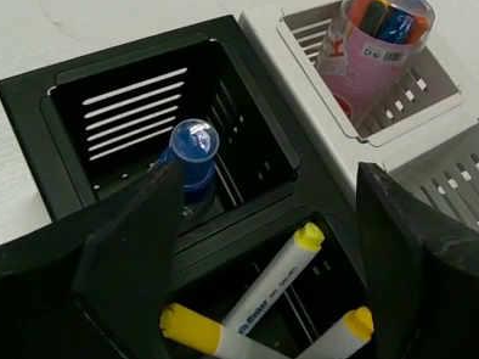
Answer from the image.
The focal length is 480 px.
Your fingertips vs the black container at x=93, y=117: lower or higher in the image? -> Lower.
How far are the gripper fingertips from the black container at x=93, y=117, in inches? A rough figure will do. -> Roughly 4 in.
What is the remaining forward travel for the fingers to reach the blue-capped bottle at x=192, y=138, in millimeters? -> Roughly 20 mm.
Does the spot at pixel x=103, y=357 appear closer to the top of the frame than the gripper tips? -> No.
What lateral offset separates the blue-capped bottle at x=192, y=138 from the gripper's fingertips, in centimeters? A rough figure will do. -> 3 cm to the left.
